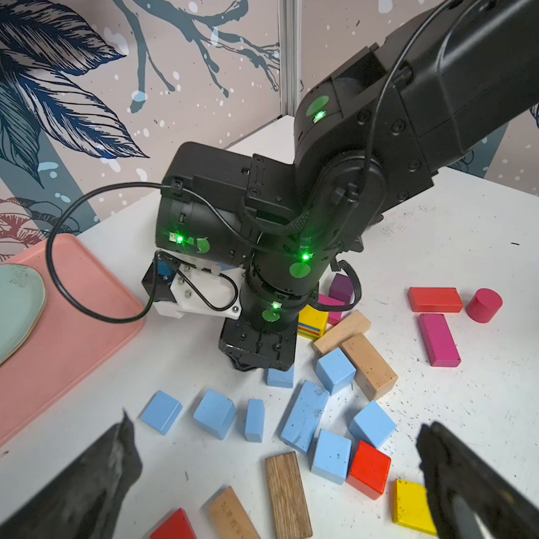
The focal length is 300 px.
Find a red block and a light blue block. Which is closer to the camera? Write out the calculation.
Red block: pixel (370, 466), depth ≈ 26.4 cm
Light blue block: pixel (304, 418), depth ≈ 30.5 cm
Comparison: 26.4 < 30.5
Closer to the camera: red block
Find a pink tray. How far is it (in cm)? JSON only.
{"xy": [71, 343], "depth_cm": 38.5}
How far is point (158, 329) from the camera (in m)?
0.397
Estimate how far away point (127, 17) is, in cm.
49.1
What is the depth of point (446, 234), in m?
0.495
